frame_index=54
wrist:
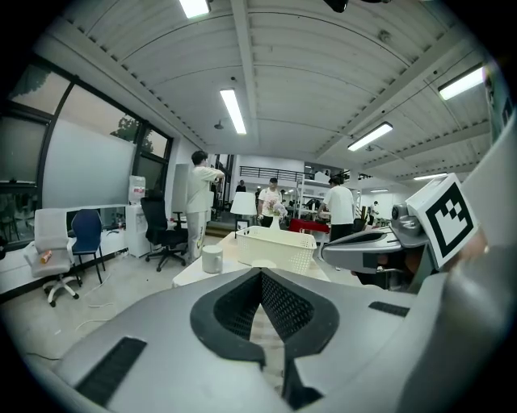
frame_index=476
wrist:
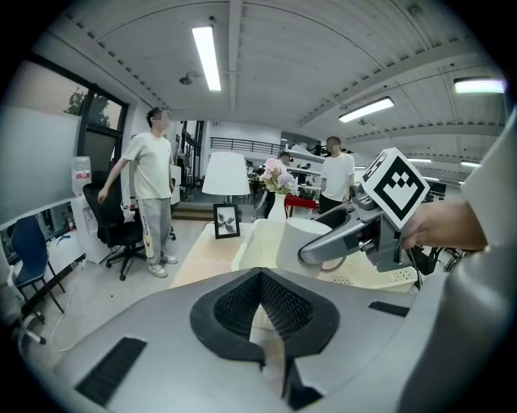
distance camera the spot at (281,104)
234 cm.
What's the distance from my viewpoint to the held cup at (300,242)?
17 cm.
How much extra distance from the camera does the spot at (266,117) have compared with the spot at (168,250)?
145 cm.
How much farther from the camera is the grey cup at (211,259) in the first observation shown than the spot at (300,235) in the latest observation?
25 cm.
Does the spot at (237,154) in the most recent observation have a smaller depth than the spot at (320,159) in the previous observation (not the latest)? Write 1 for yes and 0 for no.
1
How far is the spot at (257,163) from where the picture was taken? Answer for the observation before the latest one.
486 cm.
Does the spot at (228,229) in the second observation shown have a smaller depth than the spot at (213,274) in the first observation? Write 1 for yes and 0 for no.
0
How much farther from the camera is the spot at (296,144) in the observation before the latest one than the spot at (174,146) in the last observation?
56 cm.
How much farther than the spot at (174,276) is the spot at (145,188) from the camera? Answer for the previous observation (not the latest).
83 cm.
